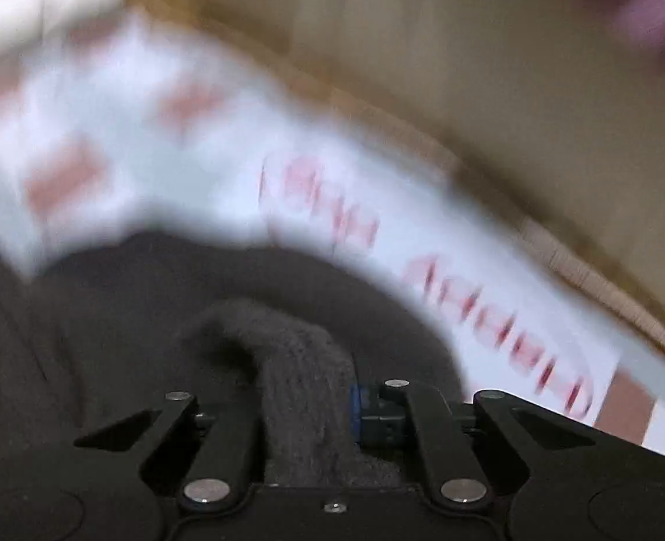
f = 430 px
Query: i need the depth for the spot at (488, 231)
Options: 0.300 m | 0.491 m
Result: 0.300 m
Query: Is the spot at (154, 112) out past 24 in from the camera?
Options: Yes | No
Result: No
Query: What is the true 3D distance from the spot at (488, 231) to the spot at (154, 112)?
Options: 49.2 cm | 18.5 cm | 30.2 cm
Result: 30.2 cm
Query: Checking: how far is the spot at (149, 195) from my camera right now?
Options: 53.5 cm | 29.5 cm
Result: 29.5 cm
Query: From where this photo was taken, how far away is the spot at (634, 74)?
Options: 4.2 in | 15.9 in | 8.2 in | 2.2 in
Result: 8.2 in
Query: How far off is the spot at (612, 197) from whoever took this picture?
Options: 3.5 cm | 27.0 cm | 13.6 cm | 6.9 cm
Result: 27.0 cm
